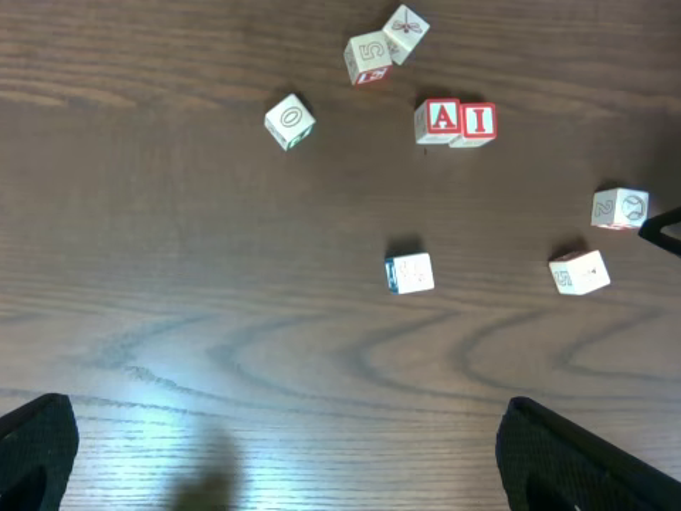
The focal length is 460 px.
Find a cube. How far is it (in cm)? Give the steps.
Position in the image: (290, 121)
Edge pixels: (272, 135), (306, 109)
Apparent size = sqrt((306 - 272)**2 + (135 - 109)**2) = 43 px
Physical size ~ 3.5 cm
Distance = focal length * physical size / apparent size = 460 * 3.5 / 43 = 37.4 cm
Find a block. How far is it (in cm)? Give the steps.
Position in the image: (580, 270)
Edge pixels: (572, 253), (587, 293)
Apparent size = sqrt((587 - 572)**2 + (293 - 253)**2) = 43 px
Physical size ~ 3.6 cm
Distance = focal length * physical size / apparent size = 460 * 3.6 / 43 = 38.5 cm
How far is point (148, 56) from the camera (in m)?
0.402
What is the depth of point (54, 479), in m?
0.088
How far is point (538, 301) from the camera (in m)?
0.416
